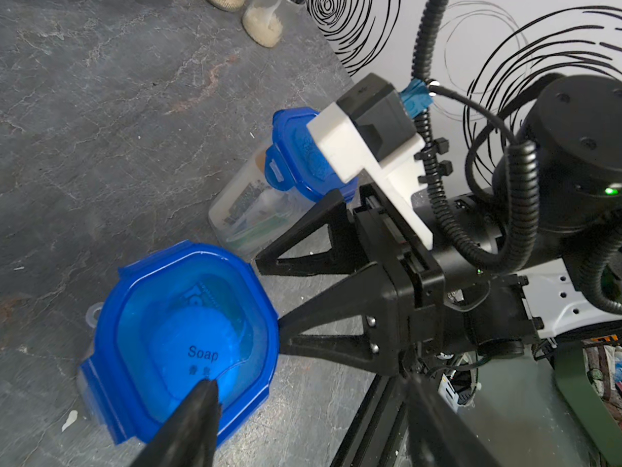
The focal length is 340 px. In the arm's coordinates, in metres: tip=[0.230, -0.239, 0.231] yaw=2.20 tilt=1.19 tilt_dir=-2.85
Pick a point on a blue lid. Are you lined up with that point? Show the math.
Blue lid: at (187, 322)
Where the gripper would land if it went straight down: (111, 423)
Error right in the picture ≈ -0.010 m, after correcting for the viewing angle (in raw pixels, the point is right of the landing spot)
Error up in the picture ≈ 0.032 m
Picture right, in the arm's axes = (cos(yaw), sin(yaw)) = (cos(2.20), sin(2.20)) = (-0.589, 0.808)
Picture up, in the arm's axes = (-sin(yaw), cos(yaw)) = (-0.808, -0.589)
Move = error right × picture right + error up × picture up = -0.010 × (-0.589, 0.808) + 0.032 × (-0.808, -0.589) = (-0.020, -0.027) m
Goal = tip + move = (0.230, -0.239) + (-0.020, -0.027) = (0.210, -0.266) m
Length of the move = √((-0.020)² + (-0.027)²) = 0.034 m
Lined up (within 0.02 m)? 0.034 ≥ 0.02, so no
